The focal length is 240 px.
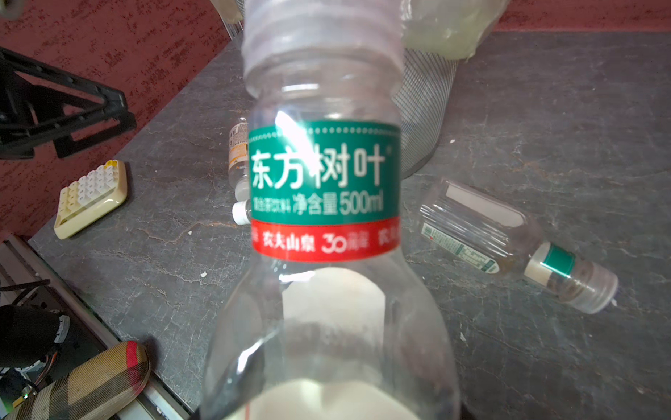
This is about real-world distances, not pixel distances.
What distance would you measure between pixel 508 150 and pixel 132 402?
551 mm

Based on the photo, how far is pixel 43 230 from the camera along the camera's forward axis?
0.454 meters

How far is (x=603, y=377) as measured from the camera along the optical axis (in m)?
0.215

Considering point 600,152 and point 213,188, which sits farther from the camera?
point 213,188

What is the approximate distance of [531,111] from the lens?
0.362 meters

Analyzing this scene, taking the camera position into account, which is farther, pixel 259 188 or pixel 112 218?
pixel 112 218

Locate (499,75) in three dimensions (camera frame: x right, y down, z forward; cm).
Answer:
(27.0, -20.7, 41.0)

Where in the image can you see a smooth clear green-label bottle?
(324,176)

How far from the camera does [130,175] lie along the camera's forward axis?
0.485 meters

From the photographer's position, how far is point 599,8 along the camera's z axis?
0.415m

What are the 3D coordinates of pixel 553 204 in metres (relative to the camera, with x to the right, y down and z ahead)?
(0.253, -0.006, 0.293)

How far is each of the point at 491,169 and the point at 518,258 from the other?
0.446ft

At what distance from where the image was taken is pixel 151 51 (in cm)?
59.2

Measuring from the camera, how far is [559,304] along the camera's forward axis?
245 millimetres

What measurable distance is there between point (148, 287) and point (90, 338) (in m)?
0.084

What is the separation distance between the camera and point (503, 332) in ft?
0.796

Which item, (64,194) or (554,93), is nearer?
(554,93)

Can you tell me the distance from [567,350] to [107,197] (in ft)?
2.181
